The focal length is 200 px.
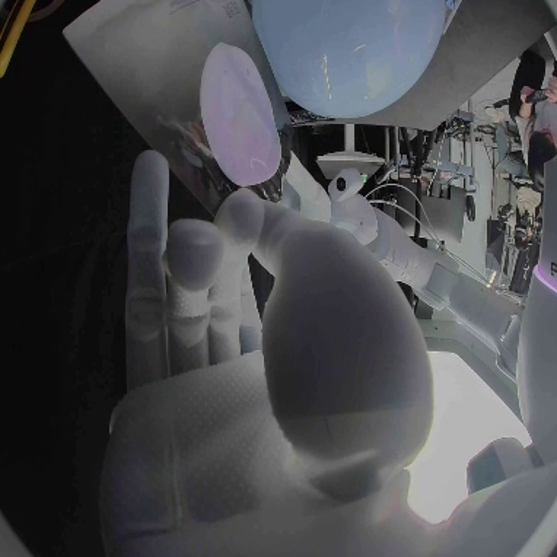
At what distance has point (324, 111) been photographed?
16.4 centimetres

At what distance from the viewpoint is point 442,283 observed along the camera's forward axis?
0.365m

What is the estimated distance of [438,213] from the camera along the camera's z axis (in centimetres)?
105.1

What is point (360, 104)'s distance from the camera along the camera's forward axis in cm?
14.3

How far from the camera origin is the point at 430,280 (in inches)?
15.02
